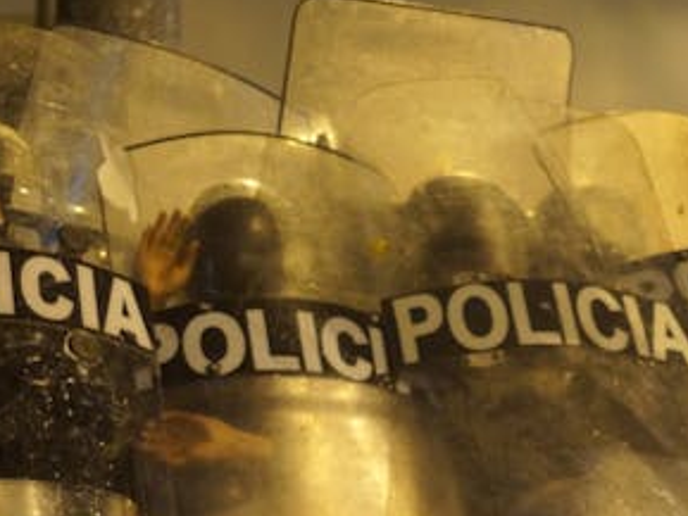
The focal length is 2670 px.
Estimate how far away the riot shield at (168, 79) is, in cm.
423.0
